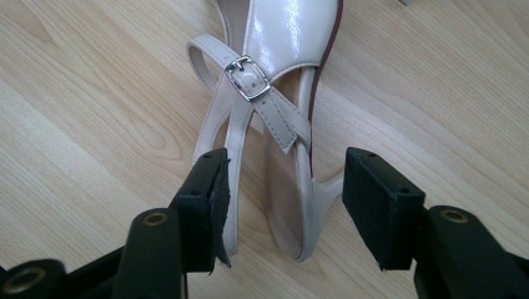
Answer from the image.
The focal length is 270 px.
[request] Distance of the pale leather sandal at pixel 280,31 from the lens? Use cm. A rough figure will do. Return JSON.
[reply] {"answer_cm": 12}
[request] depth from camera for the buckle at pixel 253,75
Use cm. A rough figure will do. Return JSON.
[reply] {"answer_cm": 11}
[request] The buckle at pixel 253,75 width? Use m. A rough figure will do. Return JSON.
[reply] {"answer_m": 0.01}
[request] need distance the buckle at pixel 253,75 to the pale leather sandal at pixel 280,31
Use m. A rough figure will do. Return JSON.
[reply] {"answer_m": 0.03}
